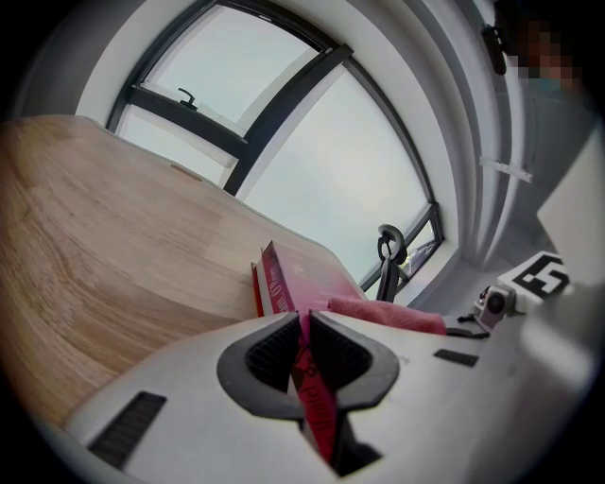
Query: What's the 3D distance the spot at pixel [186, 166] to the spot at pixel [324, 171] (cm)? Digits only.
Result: 84.7
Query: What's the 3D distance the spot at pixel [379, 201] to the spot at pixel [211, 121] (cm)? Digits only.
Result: 128.6
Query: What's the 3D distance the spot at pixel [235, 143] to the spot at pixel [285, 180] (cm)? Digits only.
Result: 35.4
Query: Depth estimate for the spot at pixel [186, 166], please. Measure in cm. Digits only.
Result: 63.3
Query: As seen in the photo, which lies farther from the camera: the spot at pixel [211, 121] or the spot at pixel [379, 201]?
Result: spot at pixel [379, 201]
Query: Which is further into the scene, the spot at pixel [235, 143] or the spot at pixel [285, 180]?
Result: spot at pixel [285, 180]
